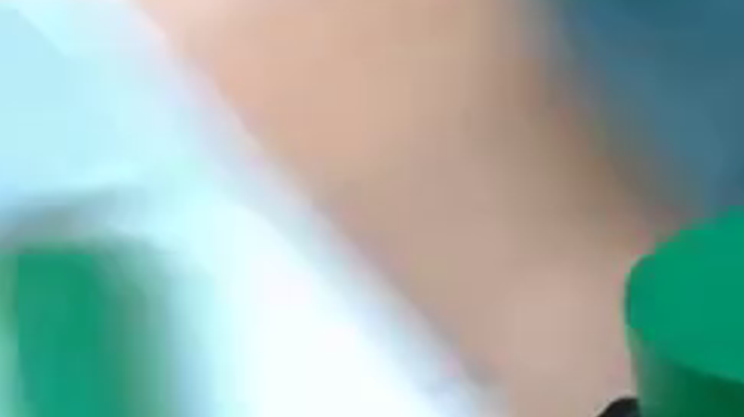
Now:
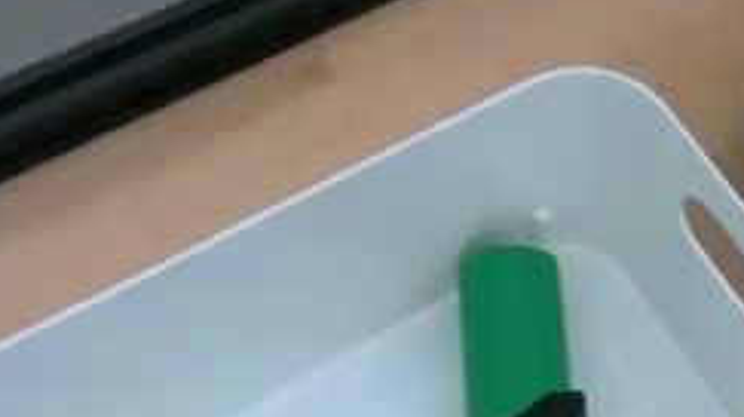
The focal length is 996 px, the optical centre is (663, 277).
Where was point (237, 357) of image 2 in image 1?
out of view
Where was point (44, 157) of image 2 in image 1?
out of view
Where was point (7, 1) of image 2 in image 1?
out of view
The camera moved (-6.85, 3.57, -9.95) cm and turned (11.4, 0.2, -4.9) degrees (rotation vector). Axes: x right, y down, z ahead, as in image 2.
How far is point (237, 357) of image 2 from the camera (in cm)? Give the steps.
Same point in image 1: out of view, so can't triangulate
Depth ≈ 26.3 cm
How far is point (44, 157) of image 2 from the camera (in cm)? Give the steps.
Same point in image 1: out of view, so can't triangulate
Depth ≈ 31.0 cm
